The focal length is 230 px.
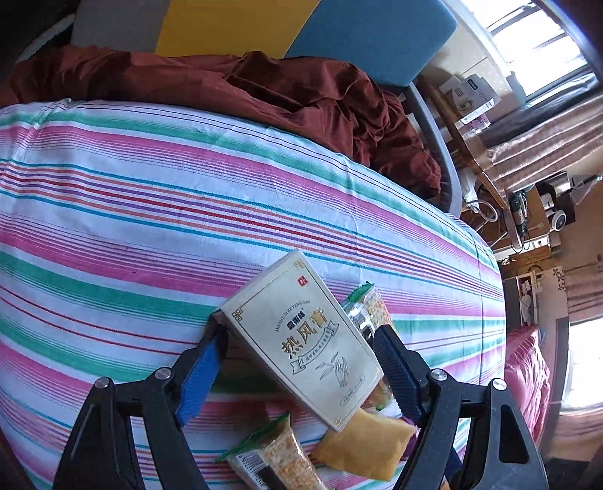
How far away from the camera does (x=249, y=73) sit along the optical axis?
0.243 metres

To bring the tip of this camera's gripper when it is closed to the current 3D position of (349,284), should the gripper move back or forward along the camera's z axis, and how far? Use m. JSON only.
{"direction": "forward", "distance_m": 0.062}

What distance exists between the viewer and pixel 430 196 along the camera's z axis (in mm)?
416

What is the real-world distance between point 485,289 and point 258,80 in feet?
1.785

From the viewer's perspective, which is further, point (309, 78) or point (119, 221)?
point (309, 78)

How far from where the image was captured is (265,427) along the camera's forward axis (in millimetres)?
122

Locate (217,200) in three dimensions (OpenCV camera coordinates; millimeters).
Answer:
(-59, -44, 154)

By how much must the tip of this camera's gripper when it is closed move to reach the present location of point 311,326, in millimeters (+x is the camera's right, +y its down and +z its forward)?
(6, -3, -18)

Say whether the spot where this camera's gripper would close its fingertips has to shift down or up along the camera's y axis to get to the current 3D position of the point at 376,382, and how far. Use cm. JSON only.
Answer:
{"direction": "down", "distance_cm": 3.9}

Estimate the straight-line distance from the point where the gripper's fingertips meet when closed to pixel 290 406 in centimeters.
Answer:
7.1

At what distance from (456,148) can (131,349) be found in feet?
2.883

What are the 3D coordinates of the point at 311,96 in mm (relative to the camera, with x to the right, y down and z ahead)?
(16, -225, 253)

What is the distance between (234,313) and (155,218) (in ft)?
0.303

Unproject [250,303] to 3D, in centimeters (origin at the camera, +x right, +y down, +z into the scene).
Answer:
(-2.2, 1.8, 10.0)

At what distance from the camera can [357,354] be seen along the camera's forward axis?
12.2 centimetres

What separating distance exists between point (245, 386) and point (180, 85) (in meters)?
0.258

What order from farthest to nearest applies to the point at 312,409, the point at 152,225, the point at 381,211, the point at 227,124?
the point at 381,211, the point at 227,124, the point at 152,225, the point at 312,409

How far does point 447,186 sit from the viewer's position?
41.6 cm

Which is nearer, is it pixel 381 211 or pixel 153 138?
pixel 153 138

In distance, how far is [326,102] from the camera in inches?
10.98

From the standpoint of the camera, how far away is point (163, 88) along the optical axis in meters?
0.139

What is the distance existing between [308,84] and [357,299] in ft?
0.934

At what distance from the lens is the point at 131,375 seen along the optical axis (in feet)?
0.331

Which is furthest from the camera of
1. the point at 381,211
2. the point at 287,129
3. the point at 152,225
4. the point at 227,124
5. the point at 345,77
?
the point at 345,77

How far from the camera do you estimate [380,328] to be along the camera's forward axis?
0.337 feet

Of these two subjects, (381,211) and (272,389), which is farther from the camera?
(381,211)

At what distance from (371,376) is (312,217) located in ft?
0.425
